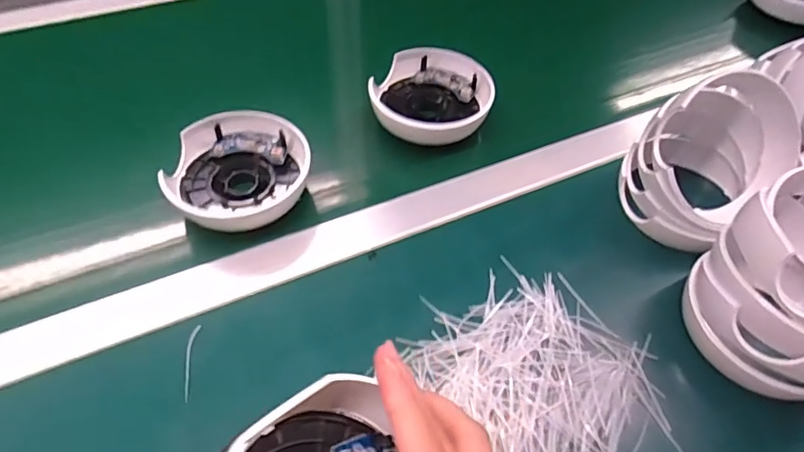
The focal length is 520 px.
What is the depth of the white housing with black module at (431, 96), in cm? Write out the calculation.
Endpoints: (368, 94), (495, 94)
True span ≈ 12.4 cm
Span in the image = 495 − 368 = 127 px
Distance from the camera = focal length × true span / span in the image = 520 × 12.4 / 127 = 50.8 cm
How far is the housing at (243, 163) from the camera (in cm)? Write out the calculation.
Endpoints: (157, 172), (309, 172)
True span ≈ 12.8 cm
Span in the image = 309 − 157 = 152 px
Distance from the camera = focal length × true span / span in the image = 520 × 12.8 / 152 = 43.8 cm
